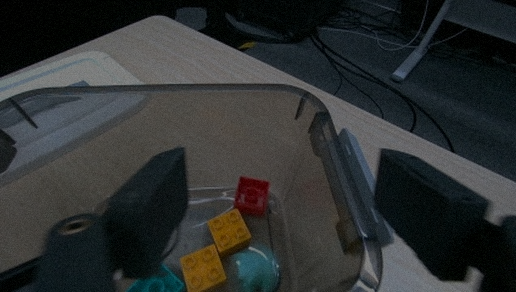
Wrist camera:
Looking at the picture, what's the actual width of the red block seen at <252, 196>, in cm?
3.1cm.

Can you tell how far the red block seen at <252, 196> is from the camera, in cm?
26.9cm.

